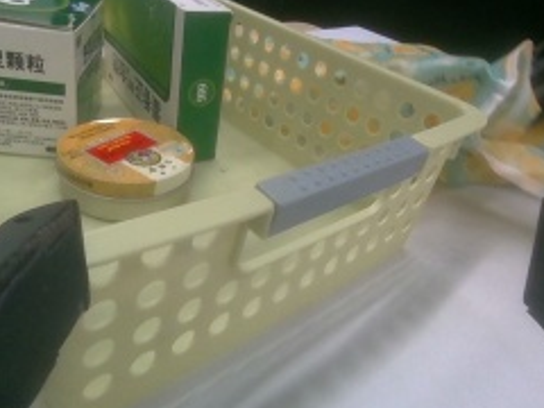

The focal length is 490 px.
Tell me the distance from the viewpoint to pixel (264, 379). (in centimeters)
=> About 18.5 cm.
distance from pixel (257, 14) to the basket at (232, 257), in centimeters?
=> About 21.2 cm.
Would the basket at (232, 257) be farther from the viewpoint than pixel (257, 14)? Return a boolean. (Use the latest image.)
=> False
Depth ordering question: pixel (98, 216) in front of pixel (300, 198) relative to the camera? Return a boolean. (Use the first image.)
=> False
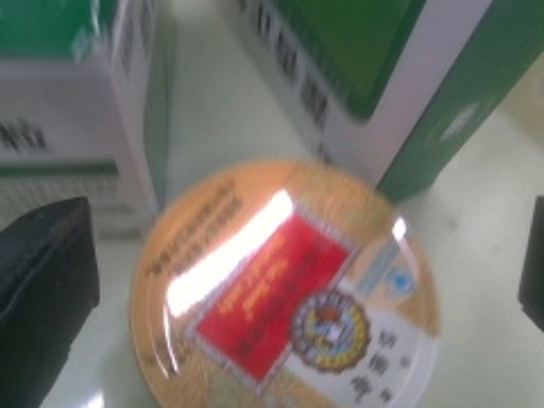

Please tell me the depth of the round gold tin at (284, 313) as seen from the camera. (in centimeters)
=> About 10.9 cm.
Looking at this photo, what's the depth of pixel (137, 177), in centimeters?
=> About 10.3 cm.
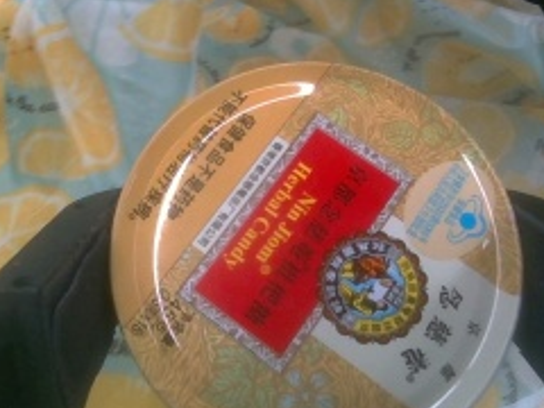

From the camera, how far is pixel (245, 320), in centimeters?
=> About 6.9 cm.
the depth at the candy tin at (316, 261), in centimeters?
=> About 7.1 cm.
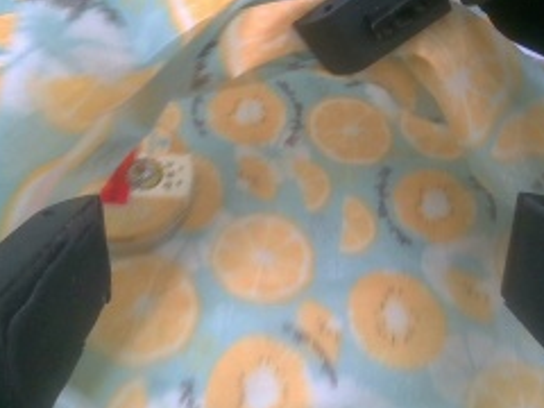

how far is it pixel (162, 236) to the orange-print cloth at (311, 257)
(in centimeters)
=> About 7.4 cm.
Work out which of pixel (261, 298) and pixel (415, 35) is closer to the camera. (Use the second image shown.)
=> Pixel (415, 35).
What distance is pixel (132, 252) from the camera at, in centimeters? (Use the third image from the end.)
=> About 13.6 cm.
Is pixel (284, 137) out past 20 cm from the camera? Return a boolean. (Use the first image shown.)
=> True
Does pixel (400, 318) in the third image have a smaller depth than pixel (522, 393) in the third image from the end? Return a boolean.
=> True
